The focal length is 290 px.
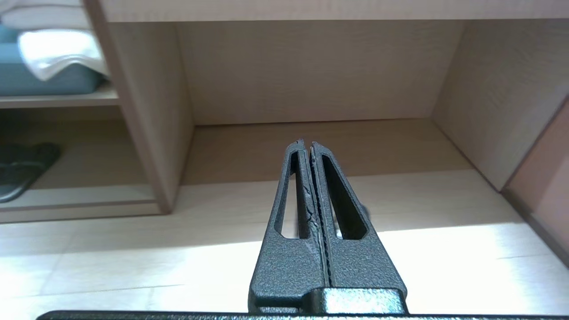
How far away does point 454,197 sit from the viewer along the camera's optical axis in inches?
40.49

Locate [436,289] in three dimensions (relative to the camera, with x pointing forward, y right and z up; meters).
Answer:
(0.773, 0.409, -0.354)

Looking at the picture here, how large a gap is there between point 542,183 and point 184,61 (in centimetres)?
134.3

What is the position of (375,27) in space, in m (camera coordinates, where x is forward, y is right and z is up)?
(1.138, 0.356, 0.528)

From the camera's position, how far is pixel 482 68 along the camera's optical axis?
1.086 metres

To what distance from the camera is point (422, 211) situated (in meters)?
0.977

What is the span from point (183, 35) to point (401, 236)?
1.073 m

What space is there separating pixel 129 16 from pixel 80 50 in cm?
18.3

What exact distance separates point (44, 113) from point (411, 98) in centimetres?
162.0

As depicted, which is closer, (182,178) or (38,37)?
(38,37)

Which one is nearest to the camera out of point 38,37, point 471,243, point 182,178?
point 38,37

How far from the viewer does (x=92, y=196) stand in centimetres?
90.9

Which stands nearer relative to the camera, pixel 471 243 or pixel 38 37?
pixel 38 37

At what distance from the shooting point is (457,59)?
122.1cm

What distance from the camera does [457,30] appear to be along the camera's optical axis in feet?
3.862

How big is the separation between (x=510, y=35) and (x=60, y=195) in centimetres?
158.3

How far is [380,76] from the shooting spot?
1.275 meters

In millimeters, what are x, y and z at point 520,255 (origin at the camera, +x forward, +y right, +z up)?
(852, 705, -290)

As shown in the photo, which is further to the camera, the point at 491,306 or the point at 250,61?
the point at 250,61

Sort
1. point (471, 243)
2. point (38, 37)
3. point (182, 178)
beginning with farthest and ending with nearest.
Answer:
point (182, 178) → point (471, 243) → point (38, 37)

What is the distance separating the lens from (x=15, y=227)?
35.58 inches

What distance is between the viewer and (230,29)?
1.108 m

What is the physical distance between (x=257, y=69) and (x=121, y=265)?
0.867m
